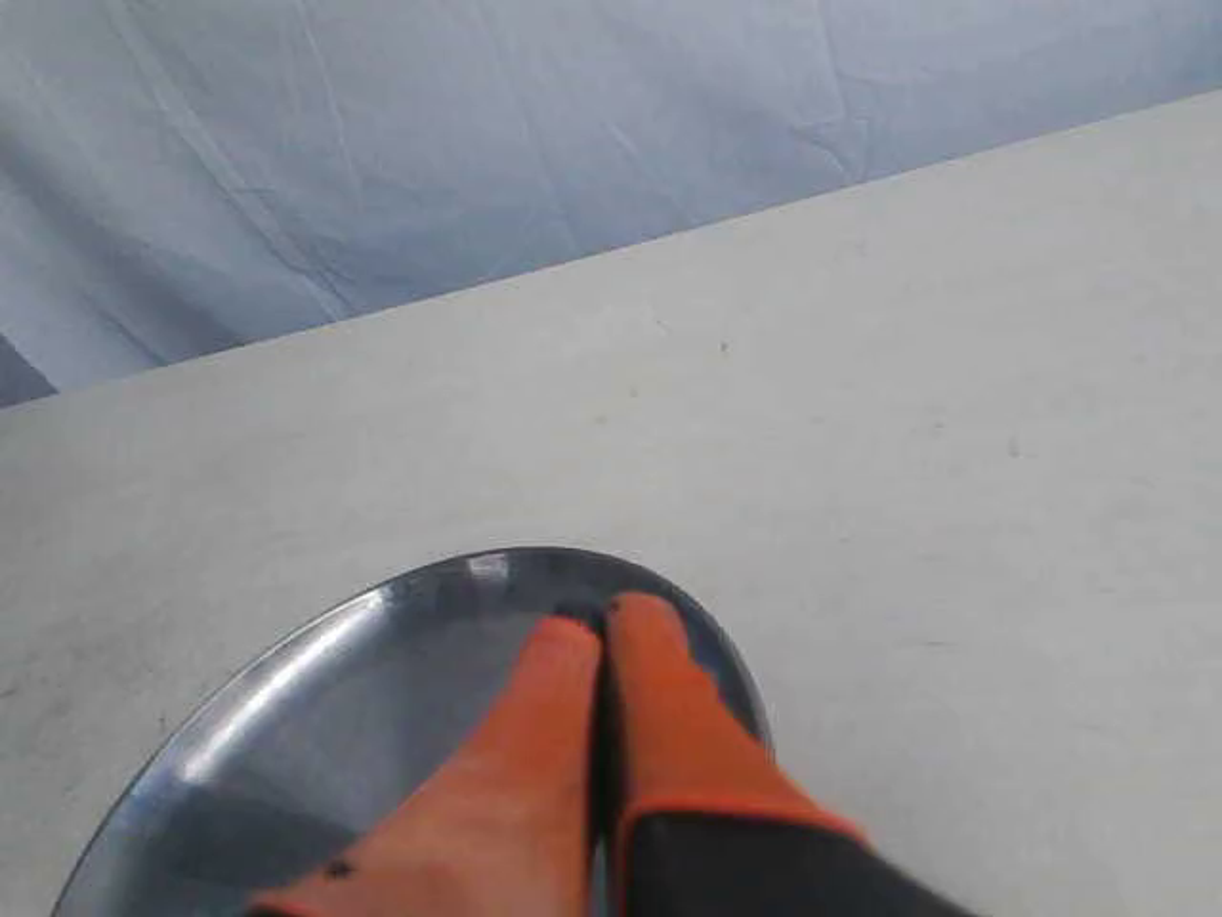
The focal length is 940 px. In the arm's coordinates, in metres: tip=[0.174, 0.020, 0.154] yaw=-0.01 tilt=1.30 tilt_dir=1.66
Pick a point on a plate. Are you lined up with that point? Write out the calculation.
Plate: pixel (287, 707)
Spot straight below the gripper: below the picture
Gap right in the picture ≈ -0.207 m
Gap up in the picture ≈ 0.174 m
Picture right, in the arm's axes = (cos(yaw), sin(yaw)) = (cos(-0.01), sin(-0.01)) = (1.000, -0.010)
Picture up, in the arm's axes = (-sin(yaw), cos(yaw)) = (0.010, 1.000)
Move = gap right × picture right + gap up × picture up = -0.207 × (1.000, -0.010) + 0.174 × (0.010, 1.000) = (-0.205, 0.176) m
New position = tip + move = (0.174, 0.020) + (-0.205, 0.176) = (-0.031, 0.196) m
Distance to move = √((-0.205)² + 0.176²) = 0.270 m
Lined up (within 0.02 m)? 0.270 ≥ 0.02, so no
